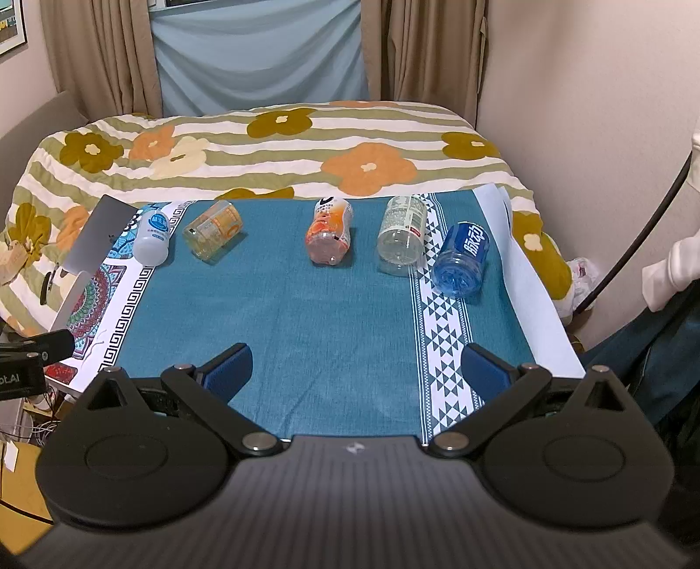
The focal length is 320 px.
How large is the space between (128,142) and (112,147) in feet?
0.286

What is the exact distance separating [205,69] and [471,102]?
1384 millimetres

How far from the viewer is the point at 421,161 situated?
0.989 metres

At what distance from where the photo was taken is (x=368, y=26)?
3.908 feet

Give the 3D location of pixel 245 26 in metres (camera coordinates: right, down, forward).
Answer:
(-0.543, -1.205, 1.227)

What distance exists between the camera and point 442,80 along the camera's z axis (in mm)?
1402

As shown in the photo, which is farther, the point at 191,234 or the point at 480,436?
the point at 191,234

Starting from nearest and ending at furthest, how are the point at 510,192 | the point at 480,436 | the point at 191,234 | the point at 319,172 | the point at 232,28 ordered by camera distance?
1. the point at 480,436
2. the point at 191,234
3. the point at 510,192
4. the point at 319,172
5. the point at 232,28

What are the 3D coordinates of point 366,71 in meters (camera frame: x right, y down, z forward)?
(0.060, -0.971, 1.398)

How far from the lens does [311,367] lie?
355 mm

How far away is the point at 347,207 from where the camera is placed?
0.465 m

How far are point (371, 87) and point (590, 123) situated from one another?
1.096 metres

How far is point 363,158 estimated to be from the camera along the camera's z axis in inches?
39.42

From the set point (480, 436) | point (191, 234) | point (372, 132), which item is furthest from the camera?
point (372, 132)

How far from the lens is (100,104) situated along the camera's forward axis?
47.09 inches

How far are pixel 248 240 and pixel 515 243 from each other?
1.289 ft

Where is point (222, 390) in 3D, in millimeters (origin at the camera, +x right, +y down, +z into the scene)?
(-46, 42, 102)

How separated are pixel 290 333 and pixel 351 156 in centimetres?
77.0

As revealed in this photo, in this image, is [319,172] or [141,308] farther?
[319,172]

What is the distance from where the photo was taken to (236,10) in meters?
1.151

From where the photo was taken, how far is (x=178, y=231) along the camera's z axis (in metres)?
0.515

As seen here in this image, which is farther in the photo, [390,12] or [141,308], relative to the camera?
[390,12]

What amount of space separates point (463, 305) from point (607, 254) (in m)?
0.621
